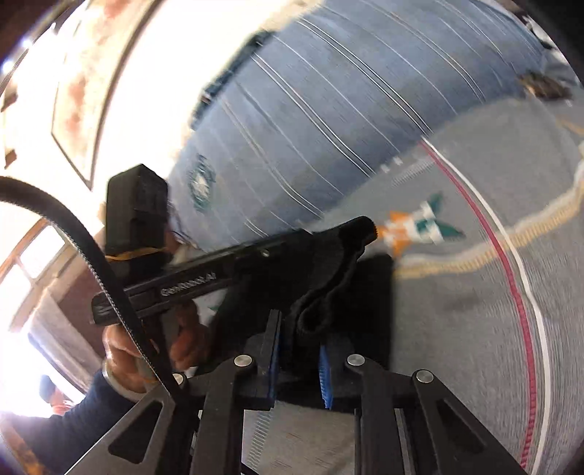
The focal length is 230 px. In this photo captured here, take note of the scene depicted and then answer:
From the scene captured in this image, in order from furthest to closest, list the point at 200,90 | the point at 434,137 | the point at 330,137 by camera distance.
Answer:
the point at 200,90
the point at 330,137
the point at 434,137

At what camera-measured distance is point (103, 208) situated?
0.304ft

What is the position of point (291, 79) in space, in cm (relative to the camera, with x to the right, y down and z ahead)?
(-0.4, -40.4, 39.7)

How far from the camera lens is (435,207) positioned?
175mm

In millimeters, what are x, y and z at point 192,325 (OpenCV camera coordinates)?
(-72, 49, 144)

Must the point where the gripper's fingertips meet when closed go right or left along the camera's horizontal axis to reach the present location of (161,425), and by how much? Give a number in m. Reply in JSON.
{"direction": "left", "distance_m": 0.041}

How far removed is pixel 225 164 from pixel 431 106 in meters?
0.53

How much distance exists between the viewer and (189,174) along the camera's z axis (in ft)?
2.12

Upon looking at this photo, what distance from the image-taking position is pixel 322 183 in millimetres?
479

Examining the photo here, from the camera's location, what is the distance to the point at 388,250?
0.19 metres

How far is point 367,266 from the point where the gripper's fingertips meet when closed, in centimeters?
9.7

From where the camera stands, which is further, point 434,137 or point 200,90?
point 200,90

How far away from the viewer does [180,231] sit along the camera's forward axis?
76.4cm

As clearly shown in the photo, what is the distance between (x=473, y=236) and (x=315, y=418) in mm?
166

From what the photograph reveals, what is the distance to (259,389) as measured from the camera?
0.222 feet

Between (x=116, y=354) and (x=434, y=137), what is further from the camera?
(x=434, y=137)

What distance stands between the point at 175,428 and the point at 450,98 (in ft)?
1.79

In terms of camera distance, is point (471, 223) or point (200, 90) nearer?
point (471, 223)

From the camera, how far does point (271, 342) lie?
0.302 feet

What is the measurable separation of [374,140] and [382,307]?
1.217 ft

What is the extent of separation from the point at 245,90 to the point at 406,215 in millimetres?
521

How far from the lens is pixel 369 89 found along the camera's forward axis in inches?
13.36

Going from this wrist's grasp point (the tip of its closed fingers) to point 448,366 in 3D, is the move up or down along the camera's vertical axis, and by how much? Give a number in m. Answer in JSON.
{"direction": "down", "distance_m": 0.020}

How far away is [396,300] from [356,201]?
8.49 inches

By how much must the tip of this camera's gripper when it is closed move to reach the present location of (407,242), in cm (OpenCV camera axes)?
(9.8, -4.8, 4.8)

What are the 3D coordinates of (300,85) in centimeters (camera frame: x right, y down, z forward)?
(1.8, -38.2, 39.5)

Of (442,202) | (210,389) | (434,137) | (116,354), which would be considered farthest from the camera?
(434,137)
